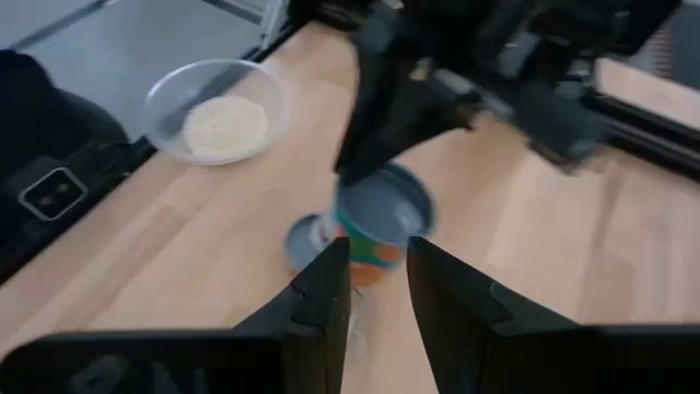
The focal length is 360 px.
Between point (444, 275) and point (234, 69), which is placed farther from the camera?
point (234, 69)

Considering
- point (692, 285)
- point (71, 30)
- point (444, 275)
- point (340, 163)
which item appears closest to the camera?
point (444, 275)

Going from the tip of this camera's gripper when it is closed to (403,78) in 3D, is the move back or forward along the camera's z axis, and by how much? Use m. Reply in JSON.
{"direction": "forward", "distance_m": 0.070}

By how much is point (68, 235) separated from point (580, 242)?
1.744 feet

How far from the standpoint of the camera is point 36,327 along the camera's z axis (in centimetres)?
29.9

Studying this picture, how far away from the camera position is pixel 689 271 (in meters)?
0.38

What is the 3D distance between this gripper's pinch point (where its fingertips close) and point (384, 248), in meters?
0.09

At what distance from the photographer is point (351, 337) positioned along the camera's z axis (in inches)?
12.42

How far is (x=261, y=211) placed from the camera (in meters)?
0.38

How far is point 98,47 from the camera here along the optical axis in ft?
5.54

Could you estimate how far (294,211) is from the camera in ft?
1.24

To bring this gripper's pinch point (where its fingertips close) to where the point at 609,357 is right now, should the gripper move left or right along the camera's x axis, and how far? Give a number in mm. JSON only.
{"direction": "right", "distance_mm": 16}

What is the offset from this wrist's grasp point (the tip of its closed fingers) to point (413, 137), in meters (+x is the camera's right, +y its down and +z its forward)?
(0.026, -0.052, 0.090)

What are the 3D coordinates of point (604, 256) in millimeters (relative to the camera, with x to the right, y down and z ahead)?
(274, 65, 378)

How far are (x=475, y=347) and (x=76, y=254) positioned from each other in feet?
1.30

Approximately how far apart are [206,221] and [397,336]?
0.725 feet

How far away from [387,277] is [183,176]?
0.25 m

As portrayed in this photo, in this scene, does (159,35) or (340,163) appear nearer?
(340,163)

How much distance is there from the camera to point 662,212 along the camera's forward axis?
16.30 inches

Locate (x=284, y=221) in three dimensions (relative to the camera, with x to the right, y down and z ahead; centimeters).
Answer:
(-6.8, 2.7, 37.1)

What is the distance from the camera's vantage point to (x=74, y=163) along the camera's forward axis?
341 millimetres

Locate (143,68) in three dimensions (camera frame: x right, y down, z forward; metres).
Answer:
(-0.962, -0.596, 1.637)

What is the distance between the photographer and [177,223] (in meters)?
0.36

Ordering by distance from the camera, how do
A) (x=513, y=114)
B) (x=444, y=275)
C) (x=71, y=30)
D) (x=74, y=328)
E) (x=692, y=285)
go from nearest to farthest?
(x=444, y=275)
(x=513, y=114)
(x=74, y=328)
(x=692, y=285)
(x=71, y=30)

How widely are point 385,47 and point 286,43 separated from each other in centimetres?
39.7

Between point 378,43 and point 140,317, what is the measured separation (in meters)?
0.30
